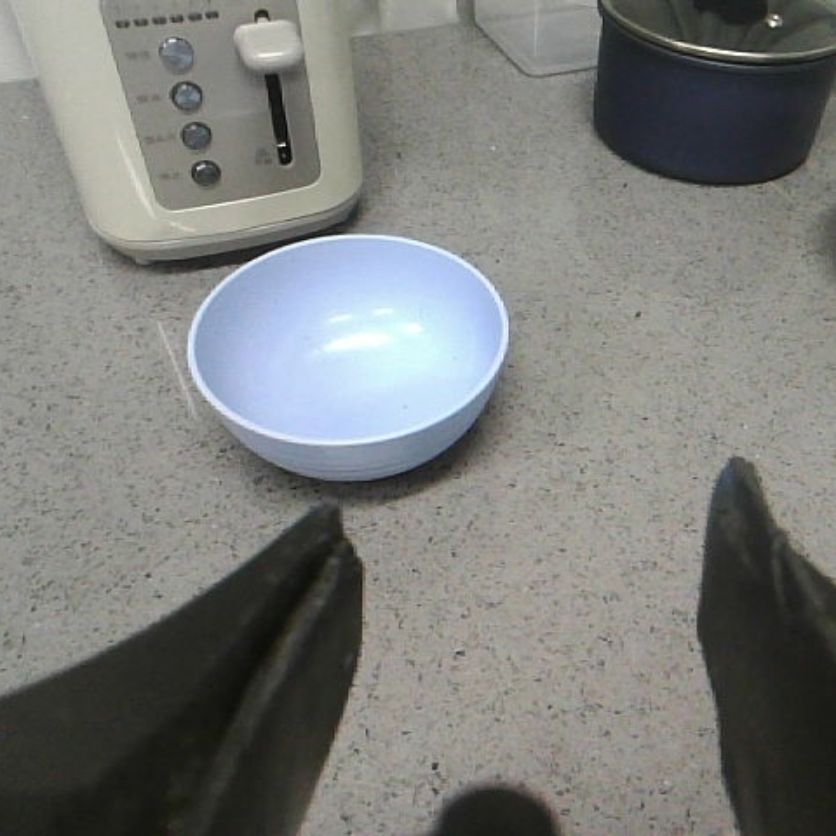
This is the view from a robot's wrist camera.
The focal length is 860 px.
the toaster from gripper fingertips (inches): 14.7
